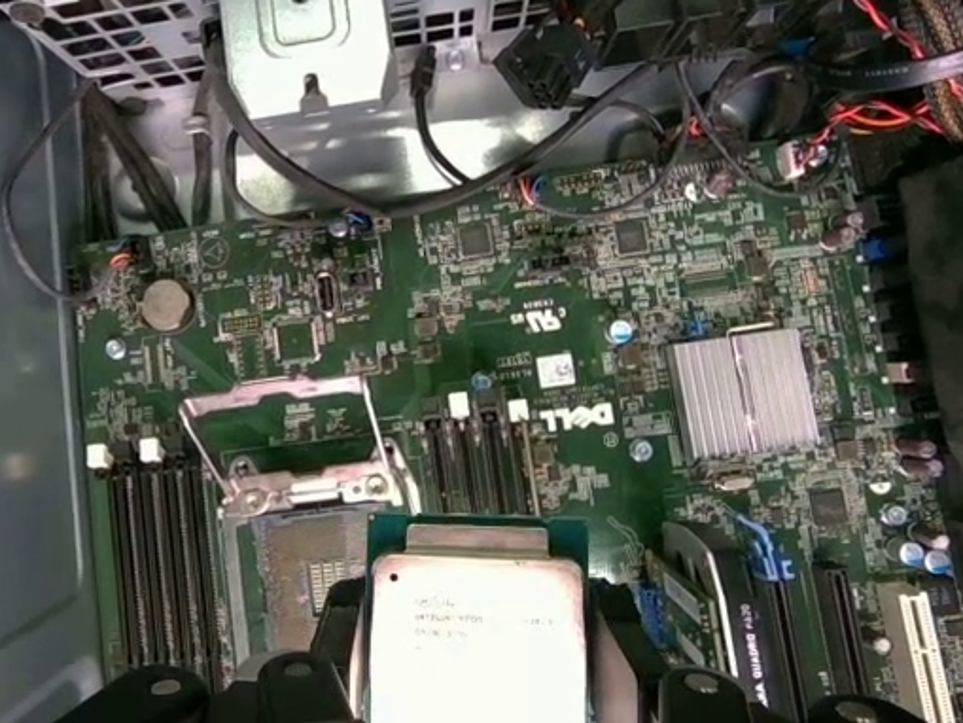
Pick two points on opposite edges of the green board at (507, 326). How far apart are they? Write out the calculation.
True size ≈ 26.4 cm
Opposite edges: (221, 227), (893, 460)
Size in pixels = sqrt((893 - 221)^2 + (460 - 227)^2) = 711 px
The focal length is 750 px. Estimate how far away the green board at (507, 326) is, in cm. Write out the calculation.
Distance from the camera = focal length * true size / size in pixels = 750 * 26.4 / 711 = 27.8 cm
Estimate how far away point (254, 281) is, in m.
0.296
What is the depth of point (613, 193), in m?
0.287
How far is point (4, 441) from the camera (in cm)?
25.0
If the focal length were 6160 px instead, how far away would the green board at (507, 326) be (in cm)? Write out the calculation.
Distance from the camera = focal length * true size / size in pixels = 6160 * 26.4 / 711 = 228.7 cm
